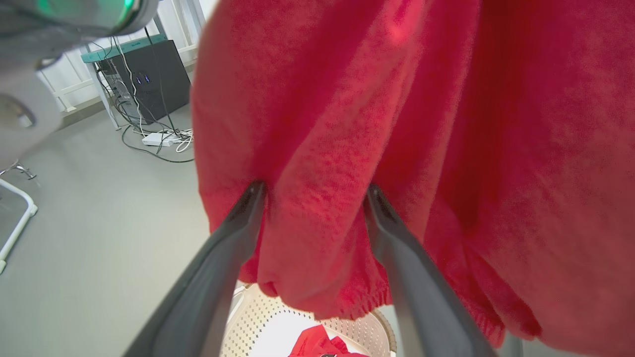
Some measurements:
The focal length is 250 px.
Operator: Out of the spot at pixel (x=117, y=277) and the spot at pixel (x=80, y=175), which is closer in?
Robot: Between the spot at pixel (x=80, y=175) and the spot at pixel (x=117, y=277), the nearer to the camera turns out to be the spot at pixel (x=117, y=277).
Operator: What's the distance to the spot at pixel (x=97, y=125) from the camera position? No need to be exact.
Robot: In camera coordinates, the spot at pixel (x=97, y=125) has a depth of 1816 millimeters.
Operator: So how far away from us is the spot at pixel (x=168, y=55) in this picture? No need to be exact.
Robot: Measured from the camera, the spot at pixel (x=168, y=55) is 1770 millimeters away.
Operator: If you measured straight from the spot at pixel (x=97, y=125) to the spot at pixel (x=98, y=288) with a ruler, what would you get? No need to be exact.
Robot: The distance separating the spot at pixel (x=97, y=125) and the spot at pixel (x=98, y=288) is roughly 1725 millimeters.
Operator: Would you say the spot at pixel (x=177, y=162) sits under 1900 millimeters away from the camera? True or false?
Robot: true
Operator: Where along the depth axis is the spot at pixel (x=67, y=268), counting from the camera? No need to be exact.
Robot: Relative to the camera, the spot at pixel (x=67, y=268) sits at a depth of 743 millimeters.
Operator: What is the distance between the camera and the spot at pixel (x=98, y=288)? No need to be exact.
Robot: The distance between the lens and the spot at pixel (x=98, y=288) is 670 millimeters.
